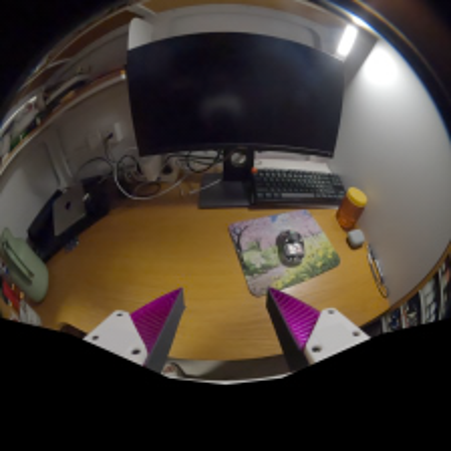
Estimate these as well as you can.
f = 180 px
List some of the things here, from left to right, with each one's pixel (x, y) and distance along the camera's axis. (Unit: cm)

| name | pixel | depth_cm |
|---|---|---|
| black keyboard | [268, 186] | 51.7 |
| floral mouse pad | [284, 250] | 40.1 |
| computer mouse | [290, 246] | 39.9 |
| orange pill bottle | [353, 202] | 41.3 |

